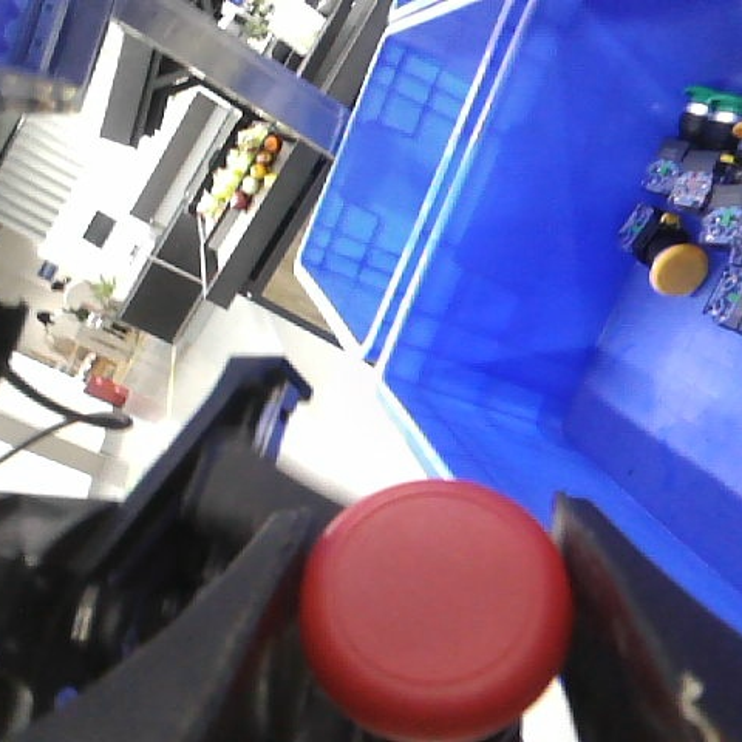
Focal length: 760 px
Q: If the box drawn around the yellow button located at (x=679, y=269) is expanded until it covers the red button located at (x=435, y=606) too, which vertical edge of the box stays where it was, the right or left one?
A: right
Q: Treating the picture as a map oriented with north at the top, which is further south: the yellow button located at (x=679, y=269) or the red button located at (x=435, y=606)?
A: the red button
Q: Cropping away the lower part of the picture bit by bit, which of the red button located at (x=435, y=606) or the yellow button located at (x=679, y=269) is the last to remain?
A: the yellow button
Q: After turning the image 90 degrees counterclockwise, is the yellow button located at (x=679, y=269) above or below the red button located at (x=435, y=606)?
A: above
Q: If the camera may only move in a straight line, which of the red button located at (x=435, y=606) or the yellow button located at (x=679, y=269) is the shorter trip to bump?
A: the red button
